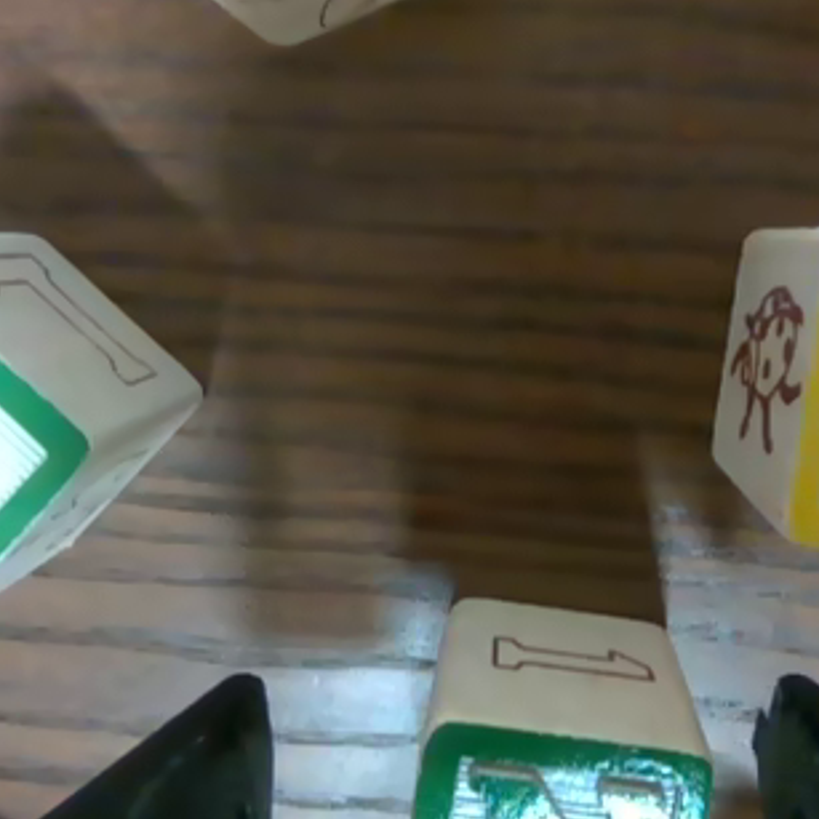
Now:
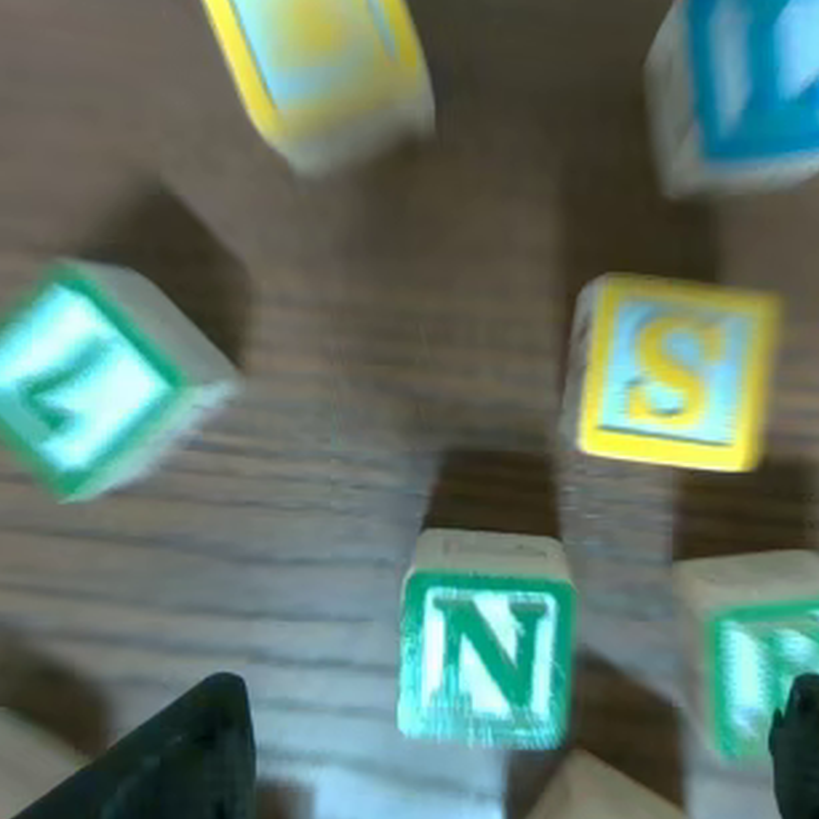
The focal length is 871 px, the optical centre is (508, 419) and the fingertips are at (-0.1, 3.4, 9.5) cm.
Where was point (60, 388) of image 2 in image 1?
out of view
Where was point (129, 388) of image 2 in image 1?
out of view
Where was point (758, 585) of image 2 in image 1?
out of view
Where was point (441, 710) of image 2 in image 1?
out of view
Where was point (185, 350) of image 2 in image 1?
[87, 375]
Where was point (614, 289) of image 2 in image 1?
out of view
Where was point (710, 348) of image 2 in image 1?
out of view
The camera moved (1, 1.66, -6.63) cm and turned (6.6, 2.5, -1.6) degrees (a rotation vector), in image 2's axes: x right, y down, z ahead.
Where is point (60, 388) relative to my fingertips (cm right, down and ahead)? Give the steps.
In image 1: out of view, so can't triangulate
Estimated depth ≈ 14.3 cm
Right of the camera = (x - centre x) · depth / focal length = (60 - 508) · 14.3 / 871 = -7.4 cm
Down from the camera = (y - centre y) · depth / focal length = (388 - 419) · 14.3 / 871 = -0.5 cm
From the fingertips = (right, down, depth) - fingertips = (-7.4, -0.5, 14.3) - (-0.1, 3.4, 9.5) = (-7.3, -3.9, 4.8) cm
Between the fingers? no
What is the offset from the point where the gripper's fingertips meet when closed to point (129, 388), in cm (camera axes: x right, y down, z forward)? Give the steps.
In image 1: out of view, so can't triangulate
Estimated depth ≈ 14.4 cm
Right of the camera = (x - centre x) · depth / focal length = (129 - 508) · 14.4 / 871 = -6.3 cm
Down from the camera = (y - centre y) · depth / focal length = (388 - 419) · 14.4 / 871 = -0.5 cm
From the fingertips = (right, down, depth) - fingertips = (-6.3, -0.5, 14.4) - (-0.1, 3.4, 9.5) = (-6.2, -3.9, 4.9) cm
Between the fingers? no
